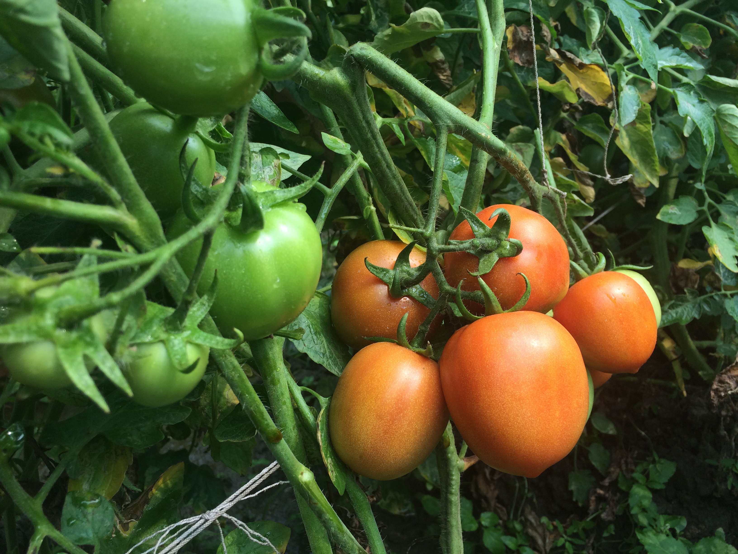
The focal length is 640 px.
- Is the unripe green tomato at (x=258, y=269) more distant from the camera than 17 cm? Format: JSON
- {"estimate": true}
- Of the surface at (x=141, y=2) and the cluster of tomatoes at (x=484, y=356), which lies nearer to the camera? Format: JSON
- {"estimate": "surface at (x=141, y=2)"}
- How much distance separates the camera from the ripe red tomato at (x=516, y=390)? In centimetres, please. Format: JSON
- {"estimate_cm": 27.2}
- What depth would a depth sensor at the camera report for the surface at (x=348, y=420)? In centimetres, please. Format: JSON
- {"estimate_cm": 29.5}
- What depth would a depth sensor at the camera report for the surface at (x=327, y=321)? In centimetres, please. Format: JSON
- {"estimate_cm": 34.8}
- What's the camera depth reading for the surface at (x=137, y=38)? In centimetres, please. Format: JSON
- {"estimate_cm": 18.7}
